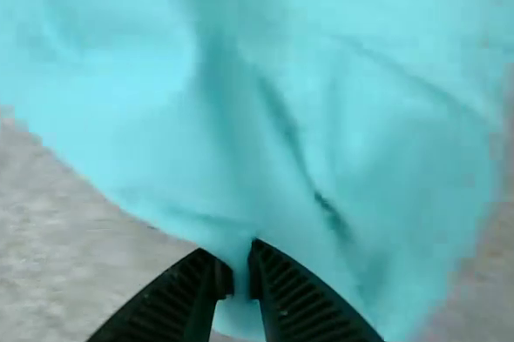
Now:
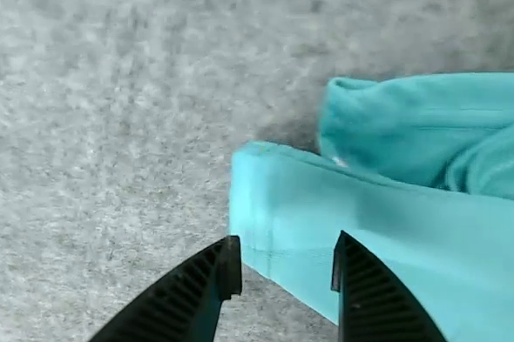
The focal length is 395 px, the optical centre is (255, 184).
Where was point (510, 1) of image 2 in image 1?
out of view
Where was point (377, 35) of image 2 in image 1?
out of view
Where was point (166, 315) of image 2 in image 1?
on the gripper
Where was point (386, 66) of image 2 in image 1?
out of view
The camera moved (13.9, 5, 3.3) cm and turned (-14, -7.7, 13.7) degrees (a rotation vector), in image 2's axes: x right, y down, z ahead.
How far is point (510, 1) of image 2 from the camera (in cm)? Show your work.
In image 1: out of view, so can't triangulate
Depth ≈ 12.6 cm
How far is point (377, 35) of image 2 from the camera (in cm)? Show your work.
In image 1: out of view, so can't triangulate
Depth ≈ 13.0 cm
